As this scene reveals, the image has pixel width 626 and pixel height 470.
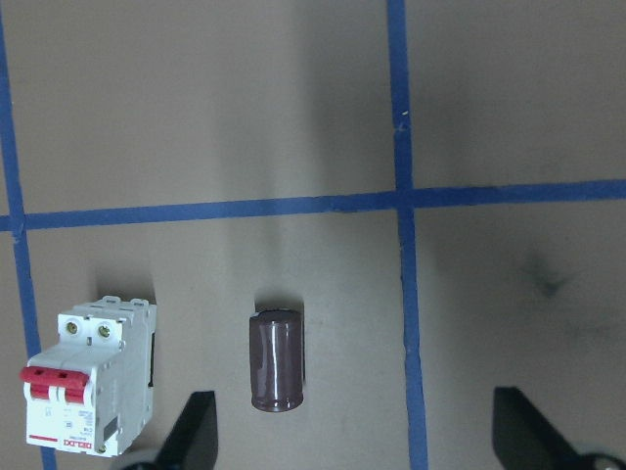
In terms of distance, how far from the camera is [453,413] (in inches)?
10.53

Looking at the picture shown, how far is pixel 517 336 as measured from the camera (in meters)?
0.260

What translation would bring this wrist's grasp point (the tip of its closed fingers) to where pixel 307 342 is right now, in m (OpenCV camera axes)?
(-0.018, 0.006, 0.111)

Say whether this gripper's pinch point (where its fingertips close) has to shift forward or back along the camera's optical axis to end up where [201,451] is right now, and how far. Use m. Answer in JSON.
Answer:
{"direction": "back", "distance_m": 0.032}

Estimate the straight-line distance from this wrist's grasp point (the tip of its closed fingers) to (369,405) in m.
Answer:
0.121

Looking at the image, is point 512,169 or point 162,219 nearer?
point 512,169

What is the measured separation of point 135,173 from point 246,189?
6.8cm

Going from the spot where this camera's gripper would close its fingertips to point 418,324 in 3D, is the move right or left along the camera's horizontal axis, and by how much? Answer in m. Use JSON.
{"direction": "right", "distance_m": 0.047}

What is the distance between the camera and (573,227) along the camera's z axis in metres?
0.252

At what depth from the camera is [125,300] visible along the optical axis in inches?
10.98

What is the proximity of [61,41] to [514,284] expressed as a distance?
0.986ft

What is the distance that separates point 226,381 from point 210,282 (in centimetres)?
6.2

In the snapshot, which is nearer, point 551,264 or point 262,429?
point 551,264

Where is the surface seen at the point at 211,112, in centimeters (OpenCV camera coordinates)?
(-6.1, -7.1, 26.3)

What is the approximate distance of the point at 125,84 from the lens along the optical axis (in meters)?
0.266

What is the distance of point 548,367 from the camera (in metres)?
0.260

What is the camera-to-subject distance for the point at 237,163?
26.5 centimetres

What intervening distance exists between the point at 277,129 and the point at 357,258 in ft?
0.289

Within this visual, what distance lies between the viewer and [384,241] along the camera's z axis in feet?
0.858

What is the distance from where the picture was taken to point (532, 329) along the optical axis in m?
0.259

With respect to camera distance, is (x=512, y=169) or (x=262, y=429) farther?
(x=262, y=429)

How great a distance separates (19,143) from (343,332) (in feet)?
0.750

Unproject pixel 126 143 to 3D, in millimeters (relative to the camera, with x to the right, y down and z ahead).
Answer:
(-114, -54, 270)

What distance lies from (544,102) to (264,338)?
199 millimetres

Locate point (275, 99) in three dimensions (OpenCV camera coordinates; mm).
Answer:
(-24, -77, 260)
